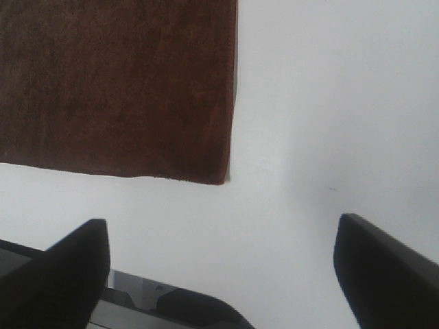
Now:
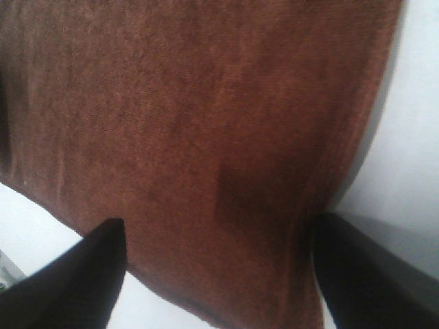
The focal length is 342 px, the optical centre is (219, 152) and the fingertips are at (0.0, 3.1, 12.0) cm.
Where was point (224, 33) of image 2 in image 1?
[160, 11]
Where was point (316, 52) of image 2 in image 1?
[205, 12]
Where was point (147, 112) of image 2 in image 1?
[114, 67]
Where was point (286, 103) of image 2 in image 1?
[195, 40]
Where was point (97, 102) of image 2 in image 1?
[76, 71]
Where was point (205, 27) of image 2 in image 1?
[149, 10]
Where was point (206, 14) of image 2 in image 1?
[149, 3]
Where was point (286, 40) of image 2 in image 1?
[191, 9]
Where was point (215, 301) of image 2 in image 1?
[167, 165]
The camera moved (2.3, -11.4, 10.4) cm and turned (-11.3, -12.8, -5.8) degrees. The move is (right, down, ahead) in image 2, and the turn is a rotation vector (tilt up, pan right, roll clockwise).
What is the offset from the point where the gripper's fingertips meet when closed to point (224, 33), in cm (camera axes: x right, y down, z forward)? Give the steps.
Same point in image 1: (160, 11)
Lens distortion: small
Corrected for the turn = (160, 11) rotated by (11.3, 12.8, 5.8) degrees = (255, -76)
Parallax in y = -76 − 33 = -109 px
Pixels from centre = -76 − 152 = -228 px
Depth = (focal length × move down − pixels from centre × move ahead) ÷ parallax = (342 × (-11.4) − (-228) × 10.4) ÷ (-109) = (-3898.8 − (-2371.2)) ÷ (-109) = -1527.6 ÷ (-109) = 14.0 cm
Right of the camera = (x − centre x) × depth ÷ focal length = (224 − 219) × 14.0 ÷ 342 = 0.2 cm
Down from the camera = (y − centre y) × depth ÷ focal length = (33 − 152) × 14.0 ÷ 342 = -4.9 cm
Offset = (right, down, depth) − fingertips = (0.2, -4.9, 14.0) − (0.0, 3.1, 12.0) = (0.2, -8.0, 2.0) cm
Would closing now pinch that exact spot? no
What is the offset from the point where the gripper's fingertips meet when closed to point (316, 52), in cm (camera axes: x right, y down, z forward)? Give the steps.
Same point in image 1: (205, 12)
Lens distortion: small
Corrected for the turn = (205, 12) rotated by (11.3, 12.8, 5.8) degrees = (305, -76)
Parallax in y = -76 − 52 = -128 px
Pixels from centre = -76 − 152 = -228 px
Depth = (focal length × move down − pixels from centre × move ahead) ÷ parallax = (342 × (-11.4) − (-228) × 10.4) ÷ (-128) = (-3898.8 − (-2371.2)) ÷ (-128) = -1527.6 ÷ (-128) = 11.9 cm
Right of the camera = (x − centre x) × depth ÷ focal length = (316 − 219) × 11.9 ÷ 342 = 3.4 cm
Down from the camera = (y − centre y) × depth ÷ focal length = (52 − 152) × 11.9 ÷ 342 = -3.5 cm
Offset = (right, down, depth) − fingertips = (3.4, -3.5, 11.9) − (0.0, 3.1, 12.0) = (3.4, -6.6, -0.1) cm
Would closing now pinch that exact spot? no
